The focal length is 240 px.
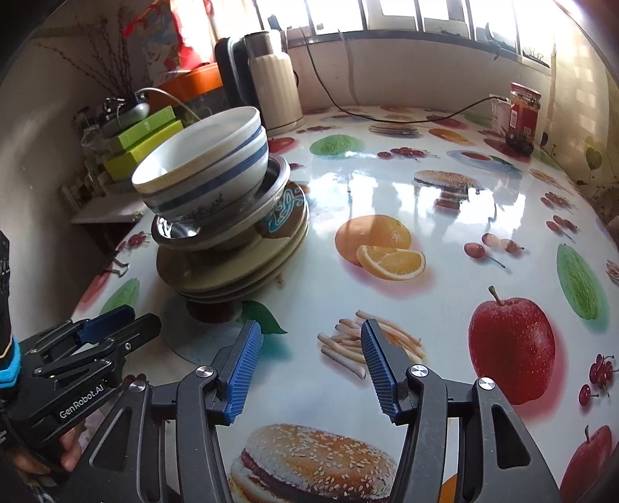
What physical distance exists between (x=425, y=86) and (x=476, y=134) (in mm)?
210

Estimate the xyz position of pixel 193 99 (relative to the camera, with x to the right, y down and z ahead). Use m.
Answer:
(-0.299, -0.422, 0.454)

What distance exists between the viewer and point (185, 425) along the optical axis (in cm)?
4.9

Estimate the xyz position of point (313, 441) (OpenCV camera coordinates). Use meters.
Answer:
(0.002, 0.099, 0.105)

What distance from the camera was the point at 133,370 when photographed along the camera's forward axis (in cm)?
14.9

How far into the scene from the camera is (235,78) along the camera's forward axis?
300 millimetres

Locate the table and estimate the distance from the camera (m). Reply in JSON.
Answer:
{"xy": [386, 202], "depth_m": 0.226}

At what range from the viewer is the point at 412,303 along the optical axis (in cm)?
15.1

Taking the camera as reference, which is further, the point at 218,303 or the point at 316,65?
the point at 316,65

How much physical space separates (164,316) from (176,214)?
0.338 ft

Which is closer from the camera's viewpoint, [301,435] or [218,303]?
[301,435]

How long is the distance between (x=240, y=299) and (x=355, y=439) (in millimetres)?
131

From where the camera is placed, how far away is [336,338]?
0.146 metres

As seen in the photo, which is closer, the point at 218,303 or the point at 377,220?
the point at 218,303

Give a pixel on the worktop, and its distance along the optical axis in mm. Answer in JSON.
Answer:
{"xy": [444, 240], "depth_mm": 180}

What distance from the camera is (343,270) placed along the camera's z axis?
18.1 cm

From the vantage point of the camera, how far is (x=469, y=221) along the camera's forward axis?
0.189m

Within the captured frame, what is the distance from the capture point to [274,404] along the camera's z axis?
0.405 ft

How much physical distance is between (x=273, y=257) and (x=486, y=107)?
66.6cm
